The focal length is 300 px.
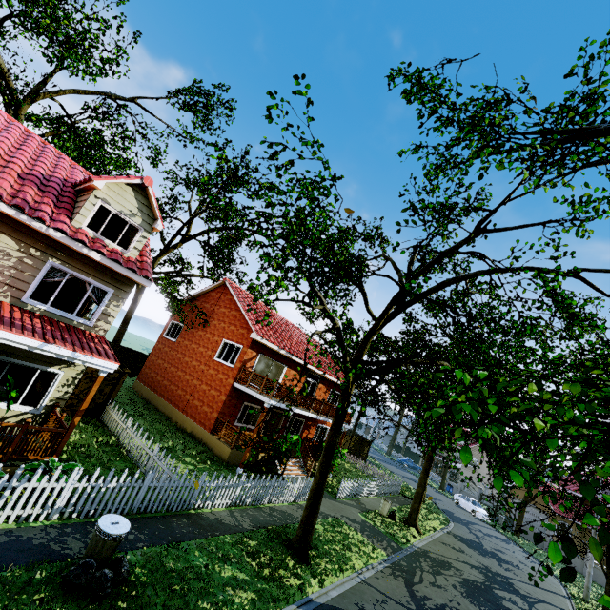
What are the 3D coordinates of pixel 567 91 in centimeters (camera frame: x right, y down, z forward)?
(541, -439, 628)

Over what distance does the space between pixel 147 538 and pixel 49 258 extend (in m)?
8.41

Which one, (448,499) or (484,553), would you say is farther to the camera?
(448,499)

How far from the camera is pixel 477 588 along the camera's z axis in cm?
1398

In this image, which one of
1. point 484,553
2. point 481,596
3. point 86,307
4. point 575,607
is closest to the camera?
point 86,307

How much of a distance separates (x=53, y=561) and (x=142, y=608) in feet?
6.69

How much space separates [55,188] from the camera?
1000 centimetres

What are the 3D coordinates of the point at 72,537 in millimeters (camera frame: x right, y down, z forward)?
(-5297, 5297, 6961)

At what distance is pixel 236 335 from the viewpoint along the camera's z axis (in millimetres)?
19266

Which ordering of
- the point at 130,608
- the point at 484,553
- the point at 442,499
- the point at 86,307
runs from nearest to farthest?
the point at 130,608 < the point at 86,307 < the point at 484,553 < the point at 442,499

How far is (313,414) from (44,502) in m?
13.6

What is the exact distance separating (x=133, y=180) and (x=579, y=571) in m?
43.5

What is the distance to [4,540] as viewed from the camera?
614 centimetres

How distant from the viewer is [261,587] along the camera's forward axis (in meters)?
7.99

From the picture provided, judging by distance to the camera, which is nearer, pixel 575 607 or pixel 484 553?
pixel 575 607

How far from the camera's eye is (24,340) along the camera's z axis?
24.6 feet

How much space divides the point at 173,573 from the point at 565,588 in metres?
26.8

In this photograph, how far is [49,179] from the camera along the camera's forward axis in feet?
33.3

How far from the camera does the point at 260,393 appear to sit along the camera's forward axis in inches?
648

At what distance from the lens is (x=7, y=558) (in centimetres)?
580

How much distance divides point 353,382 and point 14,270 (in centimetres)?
1131

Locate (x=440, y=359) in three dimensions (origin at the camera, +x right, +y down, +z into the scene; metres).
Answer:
(8.63, 3.48, 19.39)

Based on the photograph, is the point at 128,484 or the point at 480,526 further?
the point at 480,526
